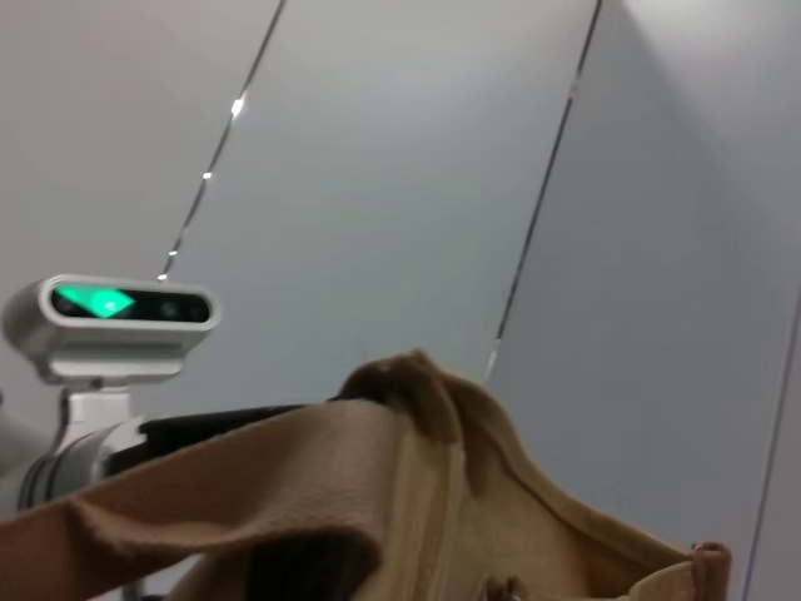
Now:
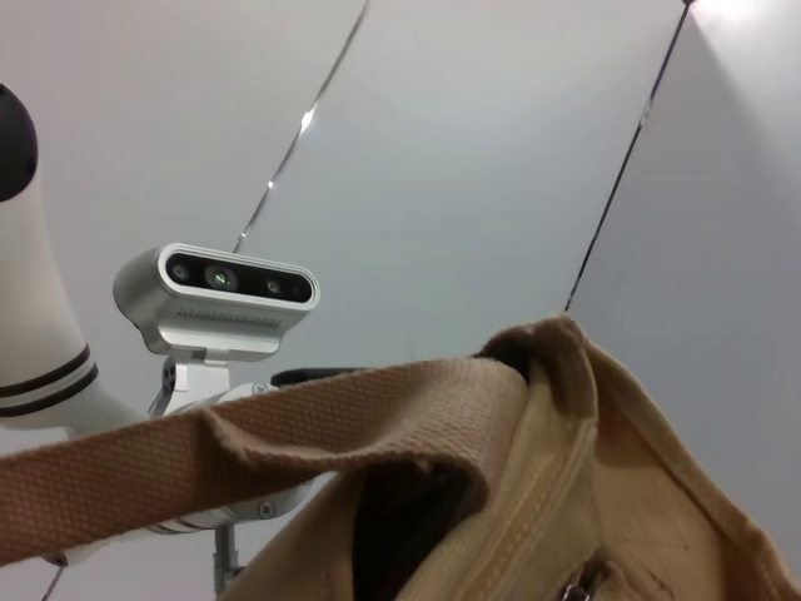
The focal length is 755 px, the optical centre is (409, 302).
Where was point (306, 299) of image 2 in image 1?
[205, 319]
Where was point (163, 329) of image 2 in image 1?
[55, 361]
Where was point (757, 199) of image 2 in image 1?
[682, 169]
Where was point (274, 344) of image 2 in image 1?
[176, 365]
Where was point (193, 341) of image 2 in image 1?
[88, 369]
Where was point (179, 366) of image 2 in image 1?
[74, 397]
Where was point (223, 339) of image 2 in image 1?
[120, 365]
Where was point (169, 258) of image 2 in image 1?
[52, 291]
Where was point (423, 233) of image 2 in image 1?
[361, 224]
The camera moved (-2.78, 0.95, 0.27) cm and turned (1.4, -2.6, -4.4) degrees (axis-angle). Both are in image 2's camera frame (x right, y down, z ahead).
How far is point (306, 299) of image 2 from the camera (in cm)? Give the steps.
In image 1: (205, 319)
Lens distortion: small
Without the rotation = (205, 319) rotated by (-1.4, 2.6, 4.4) degrees = (240, 323)
Disparity in x = 240 - 306 = -66 px
Pixels from centre = 240 - 409 = -169 px
Depth = (focal length * move right - pixels from centre * move ahead) / disparity = (755 * (-2.78) - (-169) * 0.27) / (-66) = (-2098.9 - (-45.63)) / (-66) = -2053.27 / (-66) = 31.1 cm
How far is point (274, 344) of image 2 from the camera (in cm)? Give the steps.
In image 1: (176, 365)
Lens distortion: small
Without the rotation = (176, 365) rotated by (-1.4, 2.6, 4.4) degrees = (208, 366)
Disparity in x = 208 - 274 = -66 px
Pixels from centre = 208 - 409 = -201 px
Depth = (focal length * move right - pixels from centre * move ahead) / disparity = (755 * (-2.78) - (-201) * 0.27) / (-66) = (-2098.9 - (-54.27)) / (-66) = -2044.63 / (-66) = 31.0 cm
